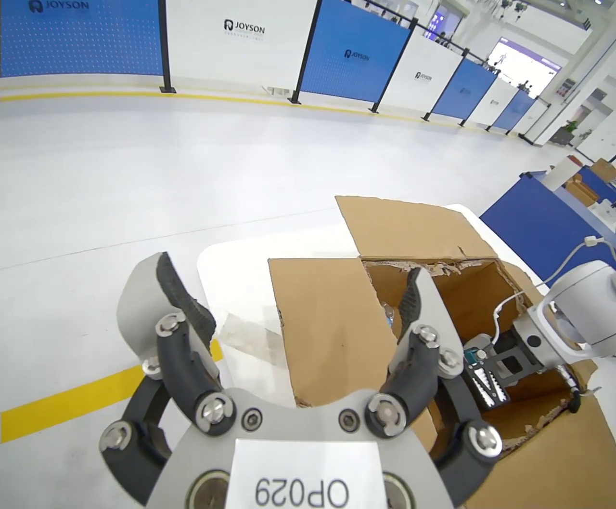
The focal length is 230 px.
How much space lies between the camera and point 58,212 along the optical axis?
1.083 m

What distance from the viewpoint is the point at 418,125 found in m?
3.571

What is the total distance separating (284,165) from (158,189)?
950 mm

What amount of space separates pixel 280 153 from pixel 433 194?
1.600m

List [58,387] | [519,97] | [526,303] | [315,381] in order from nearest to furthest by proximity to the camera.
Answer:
[315,381]
[526,303]
[58,387]
[519,97]

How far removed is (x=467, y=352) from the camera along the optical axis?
27.1cm

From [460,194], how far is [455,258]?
2769 mm

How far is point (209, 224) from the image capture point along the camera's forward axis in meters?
1.297

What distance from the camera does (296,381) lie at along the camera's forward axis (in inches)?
7.77

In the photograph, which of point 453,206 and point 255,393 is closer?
point 255,393

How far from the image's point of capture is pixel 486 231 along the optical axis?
808mm

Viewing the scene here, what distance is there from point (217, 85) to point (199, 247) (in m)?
2.063

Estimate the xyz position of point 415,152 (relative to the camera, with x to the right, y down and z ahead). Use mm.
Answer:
(1464, -1343, 2850)

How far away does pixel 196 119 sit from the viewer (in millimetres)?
1914

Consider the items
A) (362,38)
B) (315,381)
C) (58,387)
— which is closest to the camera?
(315,381)

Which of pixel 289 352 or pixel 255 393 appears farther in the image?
pixel 255 393

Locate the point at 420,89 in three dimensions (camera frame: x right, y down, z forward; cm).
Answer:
(182.7, -256.5, 333.6)

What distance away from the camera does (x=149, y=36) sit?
172.6 cm

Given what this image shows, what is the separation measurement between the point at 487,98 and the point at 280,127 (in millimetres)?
4533

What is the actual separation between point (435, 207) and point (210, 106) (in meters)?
2.419

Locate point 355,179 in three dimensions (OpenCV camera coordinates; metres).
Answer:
(0.501, -0.706, 2.037)

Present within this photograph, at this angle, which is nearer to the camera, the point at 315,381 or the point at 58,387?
the point at 315,381

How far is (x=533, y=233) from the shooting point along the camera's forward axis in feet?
2.970
